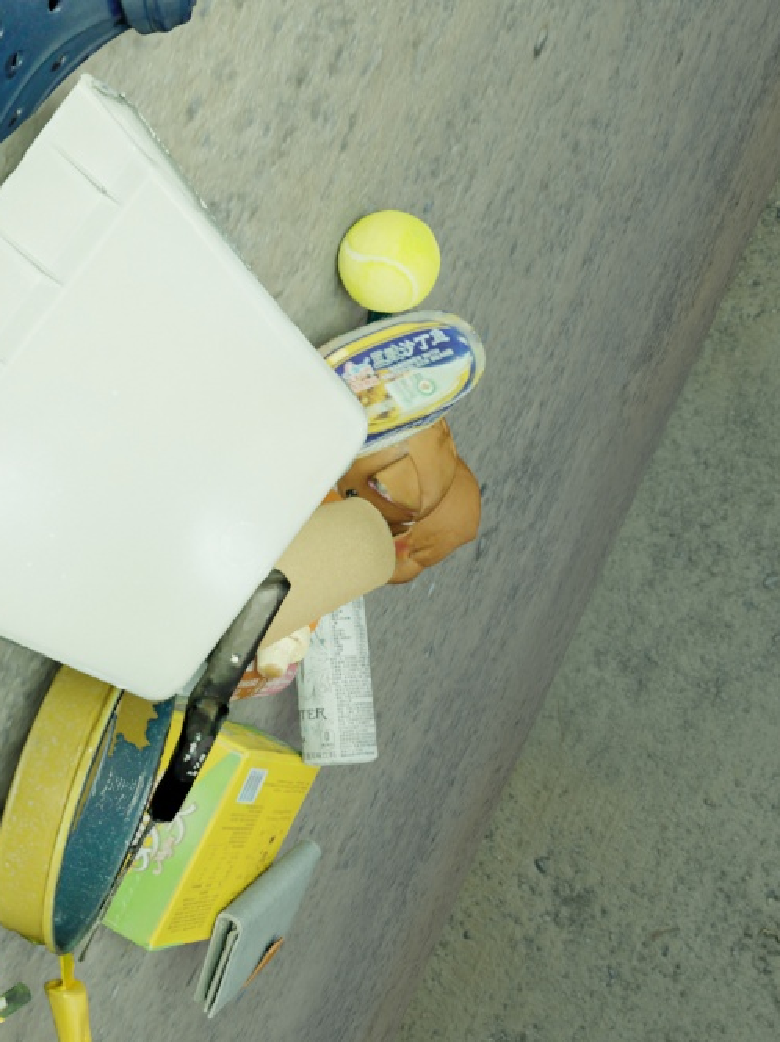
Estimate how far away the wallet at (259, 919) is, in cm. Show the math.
Opposite edges: (322, 851), (195, 989)
Real size ≈ 14.8 cm
Size in pixels = √((322 - 195)² + (989 - 851)²) = 188 px
Focal length ≈ 1440 px
Depth = focal length · real size / size in pixels = 1440 · 14.8 / 188 = 113.4 cm
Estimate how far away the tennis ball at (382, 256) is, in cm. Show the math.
Opposite edges: (388, 209), (388, 314)
Real size ≈ 6.8 cm
Size in pixels = 314 - 209 = 105 px
Depth = focal length · real size / size in pixels = 1440 · 6.8 / 105 = 93.3 cm
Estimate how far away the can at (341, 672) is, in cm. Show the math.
Opposite edges: (335, 610), (348, 764)
Real size ≈ 12.0 cm
Size in pixels = √((348 - 335)² + (764 - 610)²) = 155 px
Depth = focal length · real size / size in pixels = 1440 · 12.0 / 155 = 111.5 cm
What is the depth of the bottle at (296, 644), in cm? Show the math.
Opposite edges: (339, 496), (254, 694)
Real size ≈ 14.5 cm
Size in pixels = √((339 - 254)² + (694 - 496)²) = 215 px
Depth = focal length · real size / size in pixels = 1440 · 14.5 / 215 = 97.1 cm
